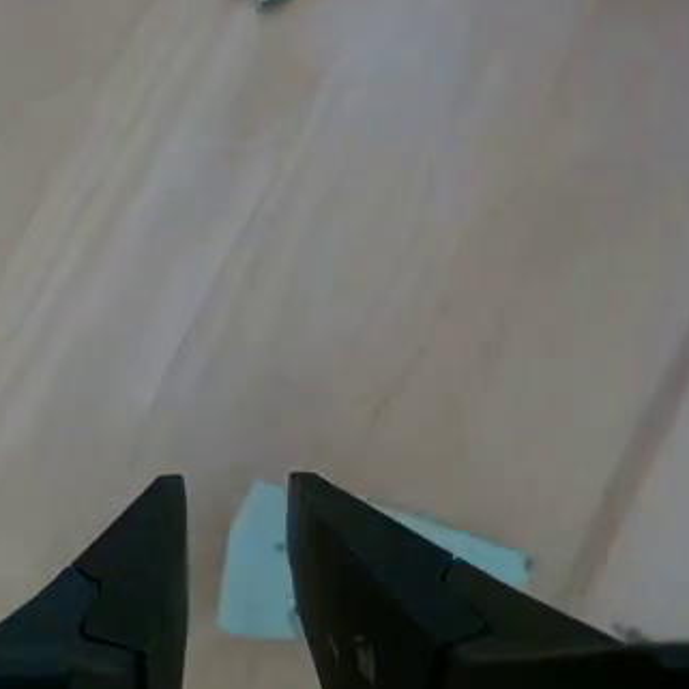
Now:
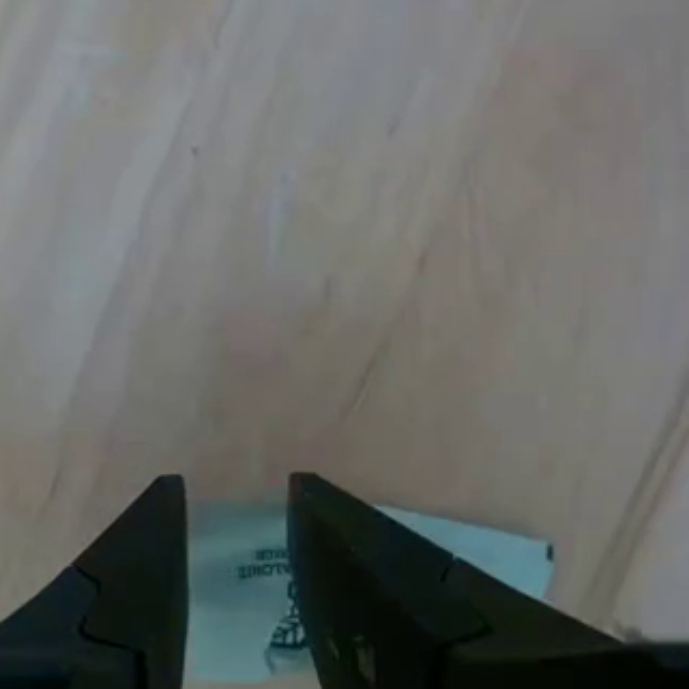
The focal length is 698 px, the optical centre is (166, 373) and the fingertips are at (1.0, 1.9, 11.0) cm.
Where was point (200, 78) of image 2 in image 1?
[280, 162]
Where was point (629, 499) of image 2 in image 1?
[595, 522]
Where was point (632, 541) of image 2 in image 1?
[597, 558]
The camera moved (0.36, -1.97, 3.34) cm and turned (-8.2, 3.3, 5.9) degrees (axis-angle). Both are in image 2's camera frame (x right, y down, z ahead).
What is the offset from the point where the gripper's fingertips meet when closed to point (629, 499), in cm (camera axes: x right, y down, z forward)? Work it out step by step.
In image 1: (595, 522)
Lens distortion: small
Corrected for the turn = (595, 522) rotated by (8.2, -3.3, -5.9) degrees = (543, 377)
Parallax in y = 377 - 499 = -122 px
Pixels from centre = 377 - 373 = 4 px
Depth = (focal length * move down - pixels from centre * move ahead) / parallax = (698 * (-1.97) - 4 * 3.34) / (-122) = (-1375.06 - 13.36) / (-122) = -1388.42 / (-122) = 11.4 cm
Right of the camera = (x - centre x) * depth / focal length = (629 - 166) * 11.4 / 698 = 7.6 cm
Down from the camera = (y - centre y) * depth / focal length = (499 - 373) * 11.4 / 698 = 2.1 cm
Offset = (right, down, depth) - fingertips = (7.6, 2.1, 11.4) - (1.0, 1.9, 11.0) = (6.6, 0.2, 0.4) cm
Would closing now pinch that exact spot? no
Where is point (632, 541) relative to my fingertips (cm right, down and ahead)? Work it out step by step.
In image 1: (597, 558)
Lens distortion: small
Corrected for the turn = (597, 558) rotated by (8.2, -3.3, -5.9) degrees = (545, 410)
Parallax in y = 410 - 541 = -131 px
Pixels from centre = 410 - 373 = 37 px
Depth = (focal length * move down - pixels from centre * move ahead) / parallax = (698 * (-1.97) - 37 * 3.34) / (-131) = (-1375.06 - 123.58) / (-131) = -1498.64 / (-131) = 11.4 cm
Right of the camera = (x - centre x) * depth / focal length = (632 - 166) * 11.4 / 698 = 7.6 cm
Down from the camera = (y - centre y) * depth / focal length = (541 - 373) * 11.4 / 698 = 2.7 cm
Offset = (right, down, depth) - fingertips = (7.6, 2.7, 11.4) - (1.0, 1.9, 11.0) = (6.6, 0.8, 0.4) cm
Would closing now pinch that exact spot? no
